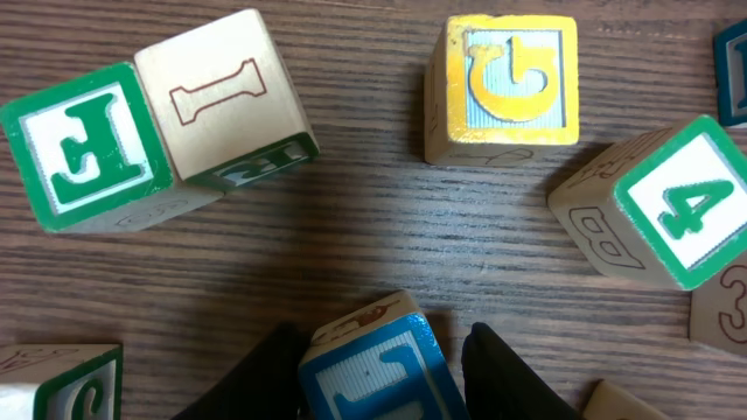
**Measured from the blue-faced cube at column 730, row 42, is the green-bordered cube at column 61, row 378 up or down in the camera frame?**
Down.

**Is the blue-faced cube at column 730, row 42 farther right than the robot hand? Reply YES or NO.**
YES.

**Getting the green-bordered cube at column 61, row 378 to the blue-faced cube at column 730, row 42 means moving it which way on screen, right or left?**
Right.

